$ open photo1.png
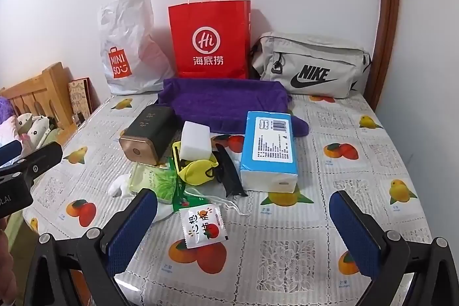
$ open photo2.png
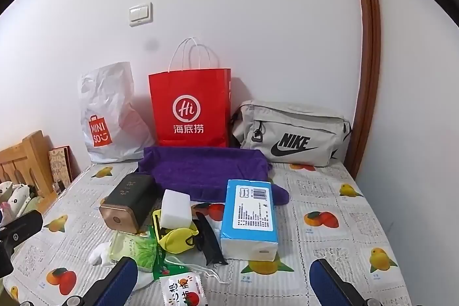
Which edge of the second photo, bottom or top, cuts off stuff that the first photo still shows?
bottom
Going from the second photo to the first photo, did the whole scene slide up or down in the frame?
up
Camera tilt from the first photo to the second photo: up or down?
up
